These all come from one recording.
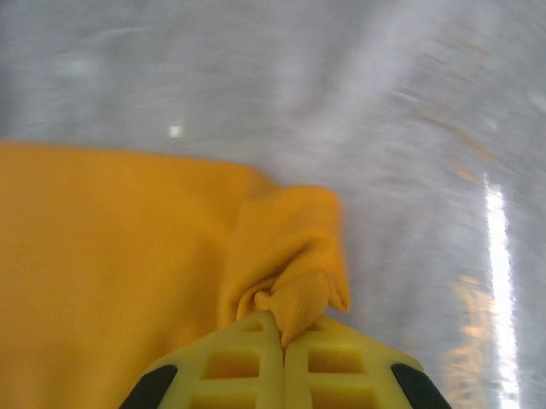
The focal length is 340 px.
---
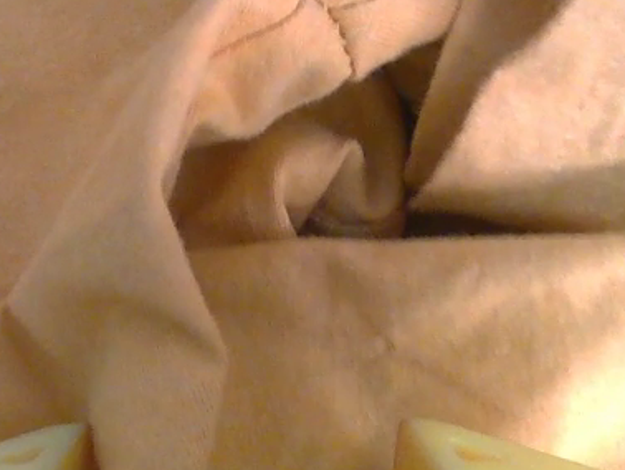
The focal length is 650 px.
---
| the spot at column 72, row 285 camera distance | 7.7 cm |
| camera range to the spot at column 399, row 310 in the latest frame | 9.5 cm |
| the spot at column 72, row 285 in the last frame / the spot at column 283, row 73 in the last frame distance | 3.8 cm |
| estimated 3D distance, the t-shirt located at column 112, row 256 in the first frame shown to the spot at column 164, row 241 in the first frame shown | 2.5 cm |
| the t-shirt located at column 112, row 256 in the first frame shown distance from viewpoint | 13.6 cm |
